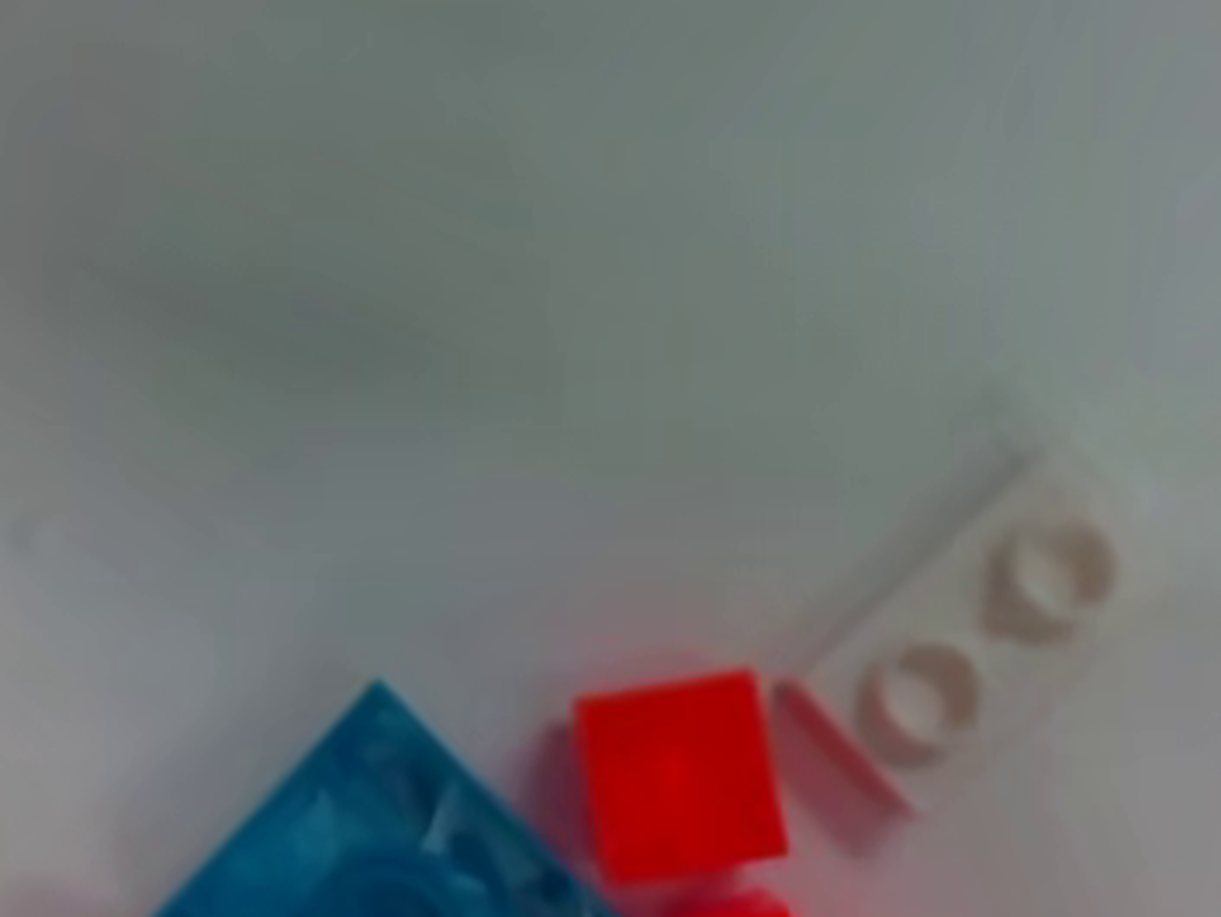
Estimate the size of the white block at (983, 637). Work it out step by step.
Physical size ≈ 3.1 cm
Opposite edges: (847, 757), (1118, 520)
Size in pixels = √((1118 − 847)² + (757 − 520)²) = 360 px
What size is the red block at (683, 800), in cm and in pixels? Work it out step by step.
Physical size ≈ 1.5 cm
Opposite edges: (664, 687), (696, 872)
Size in pixels = √((696 − 664)² + (872 − 687)²) = 188 px
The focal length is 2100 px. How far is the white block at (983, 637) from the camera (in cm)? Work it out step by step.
Distance from the camera = focal length × physical size / size in pixels = 2100 × 3.1 / 360 = 18.1 cm
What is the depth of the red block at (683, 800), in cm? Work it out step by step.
Distance from the camera = focal length × physical size / size in pixels = 2100 × 1.5 / 188 = 16.8 cm
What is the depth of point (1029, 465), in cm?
19.2
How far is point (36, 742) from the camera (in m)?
0.187
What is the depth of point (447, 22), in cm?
19.6
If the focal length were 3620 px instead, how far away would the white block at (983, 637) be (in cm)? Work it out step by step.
Distance from the camera = focal length × physical size / size in pixels = 3620 × 3.1 / 360 = 31.2 cm
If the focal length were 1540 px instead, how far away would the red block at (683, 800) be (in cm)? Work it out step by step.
Distance from the camera = focal length × physical size / size in pixels = 1540 × 1.5 / 188 = 12.3 cm
